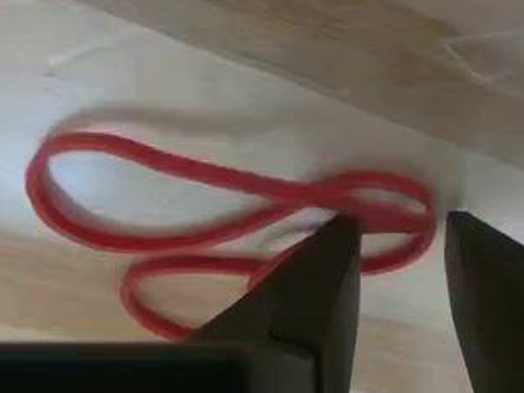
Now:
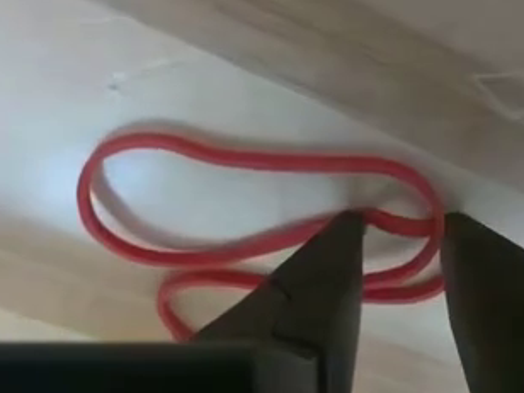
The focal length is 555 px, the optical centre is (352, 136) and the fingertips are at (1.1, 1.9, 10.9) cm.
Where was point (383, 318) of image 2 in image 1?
[370, 294]
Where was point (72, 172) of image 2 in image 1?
[16, 170]
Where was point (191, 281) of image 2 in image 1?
[159, 269]
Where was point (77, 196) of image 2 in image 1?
[26, 192]
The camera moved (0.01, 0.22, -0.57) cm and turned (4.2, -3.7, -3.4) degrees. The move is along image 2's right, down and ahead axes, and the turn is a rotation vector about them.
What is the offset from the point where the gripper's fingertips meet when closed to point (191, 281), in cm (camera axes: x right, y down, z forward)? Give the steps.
In image 1: (159, 269)
Lens distortion: small
Corrected for the turn = (159, 269) rotated by (-4.2, 3.7, 3.4) degrees = (186, 299)
Disparity in y = 299 - 281 = 18 px
Pixels from centre = 299 - 136 = 163 px
Depth = (focal length * move down - pixels from centre * move ahead) / disparity = (555 * 0.22 - 163 * (-0.57)) / 18 = (122.1 - (-92.91)) / 18 = 215.01 / 18 = 11.9 cm
Right of the camera = (x - centre x) * depth / focal length = (191 - 352) * 11.9 / 555 = -3.5 cm
Down from the camera = (y - centre y) * depth / focal length = (281 - 136) * 11.9 / 555 = 3.1 cm
Offset = (right, down, depth) - fingertips = (-3.5, 3.1, 11.9) - (1.1, 1.9, 10.9) = (-4.6, 1.2, 1.0) cm
Between the fingers? maybe
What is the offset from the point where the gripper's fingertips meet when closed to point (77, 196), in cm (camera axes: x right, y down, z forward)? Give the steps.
In image 1: (26, 192)
Lens distortion: small
Corrected for the turn = (26, 192) rotated by (-4.2, 3.7, 3.4) degrees = (66, 213)
Disparity in y = 213 - 196 = 17 px
Pixels from centre = 213 - 136 = 77 px
Depth = (focal length * move down - pixels from centre * move ahead) / disparity = (555 * 0.22 - 77 * (-0.57)) / 17 = (122.1 - (-43.89)) / 17 = 165.99 / 17 = 9.8 cm
Right of the camera = (x - centre x) * depth / focal length = (77 - 352) * 9.8 / 555 = -4.9 cm
Down from the camera = (y - centre y) * depth / focal length = (196 - 136) * 9.8 / 555 = 1.1 cm
Offset = (right, down, depth) - fingertips = (-4.9, 1.1, 9.8) - (1.1, 1.9, 10.9) = (-6.0, -0.8, -1.1) cm
Between the fingers? no
